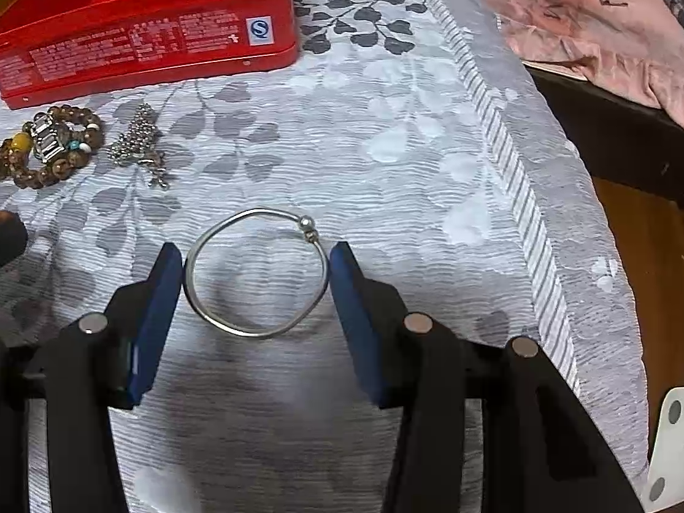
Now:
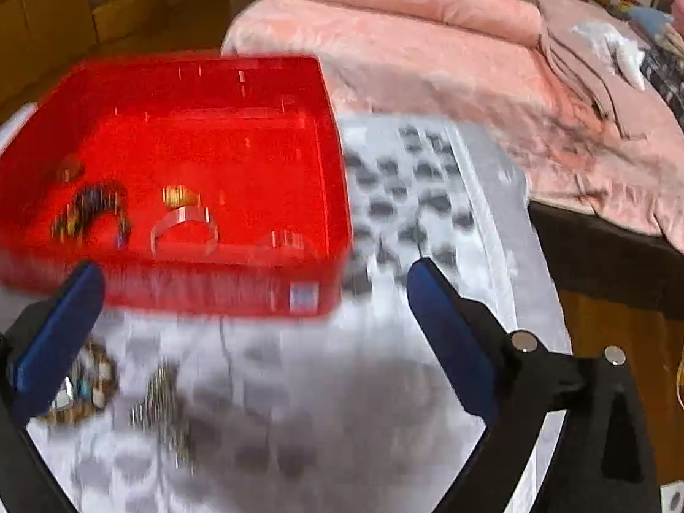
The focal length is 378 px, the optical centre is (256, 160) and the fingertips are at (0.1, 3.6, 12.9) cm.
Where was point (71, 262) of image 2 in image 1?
[67, 39]
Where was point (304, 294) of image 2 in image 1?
[260, 28]
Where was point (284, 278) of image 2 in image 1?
[240, 17]
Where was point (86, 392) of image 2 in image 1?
[73, 147]
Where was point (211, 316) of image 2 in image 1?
[188, 80]
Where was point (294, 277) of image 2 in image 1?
[249, 14]
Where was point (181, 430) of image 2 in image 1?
[156, 157]
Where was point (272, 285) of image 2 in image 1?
[231, 24]
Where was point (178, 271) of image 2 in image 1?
[152, 19]
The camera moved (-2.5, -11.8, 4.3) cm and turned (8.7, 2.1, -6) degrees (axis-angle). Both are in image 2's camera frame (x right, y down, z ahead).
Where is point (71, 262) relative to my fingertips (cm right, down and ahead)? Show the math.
In image 1: (67, 39)
Lens distortion: too large to triangulate
Depth ≈ 18.1 cm
Right of the camera ≈ -10.0 cm
Down from the camera ≈ 5.5 cm
Offset = (right, down, depth) - fingertips = (-10.0, 5.5, 18.1) - (0.1, 3.6, 12.9) = (-10.1, 1.9, 5.2) cm
If I closed now, would that point be between the fingertips? no
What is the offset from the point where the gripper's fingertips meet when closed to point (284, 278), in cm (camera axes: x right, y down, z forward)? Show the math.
In image 1: (240, 17)
Lens distortion: too large to triangulate
Depth ≈ 17.7 cm
Right of the camera ≈ 1.4 cm
Down from the camera ≈ 5.7 cm
Offset = (right, down, depth) - fingertips = (1.4, 5.7, 17.7) - (0.1, 3.6, 12.9) = (1.3, 2.1, 4.8) cm
If I closed now, would that point be between the fingertips? no
